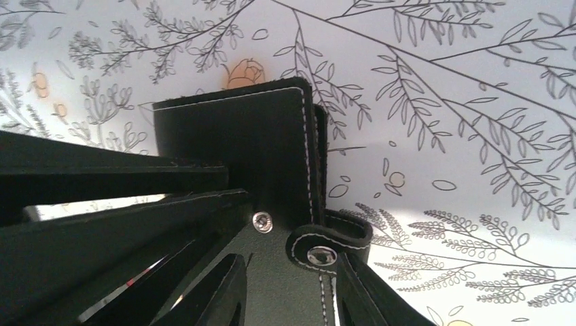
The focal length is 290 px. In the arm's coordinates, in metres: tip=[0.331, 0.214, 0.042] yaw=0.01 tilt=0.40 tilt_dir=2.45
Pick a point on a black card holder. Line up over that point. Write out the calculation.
Black card holder: pixel (253, 127)
Spot straight below the gripper: (299, 262)
Gap right in the picture ≈ -0.021 m
Gap up in the picture ≈ 0.045 m
Picture right, in the arm's axes = (cos(yaw), sin(yaw)) = (cos(0.01), sin(0.01)) = (1.000, 0.010)
Picture up, in the arm's axes = (-sin(yaw), cos(yaw)) = (-0.010, 1.000)
Move = gap right · picture right + gap up · picture up = -0.021 · (1.000, 0.010) + 0.045 · (-0.010, 1.000) = (-0.021, 0.045) m
Target = tip + move = (0.331, 0.214) + (-0.021, 0.045) = (0.310, 0.259) m
Length of the move = √((-0.021)² + 0.045²) = 0.050 m
Lined up before the move (within 0.02 m)? 0.050 ≥ 0.02, so no
